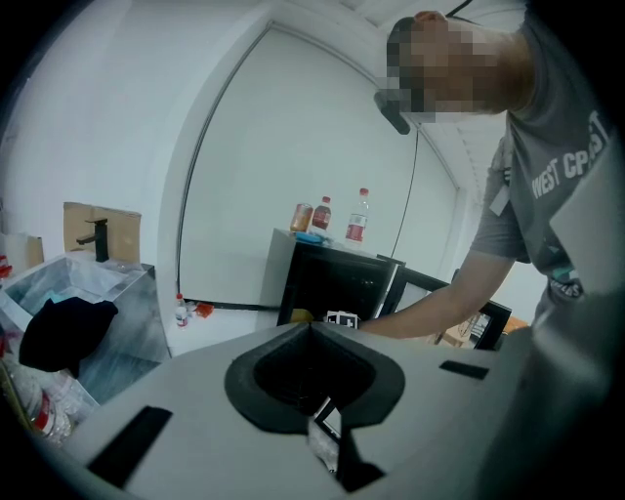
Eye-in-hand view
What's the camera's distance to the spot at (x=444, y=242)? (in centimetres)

Looks like 204.4 centimetres.

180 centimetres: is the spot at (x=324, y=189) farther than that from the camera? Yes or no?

no

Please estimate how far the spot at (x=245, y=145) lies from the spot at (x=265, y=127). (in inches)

I'd say 6.5 inches.

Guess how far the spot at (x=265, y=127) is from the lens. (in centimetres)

Depth: 69.0 centimetres.

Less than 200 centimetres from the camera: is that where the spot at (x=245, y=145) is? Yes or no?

yes

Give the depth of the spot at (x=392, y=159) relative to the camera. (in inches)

Around 43.5 inches.

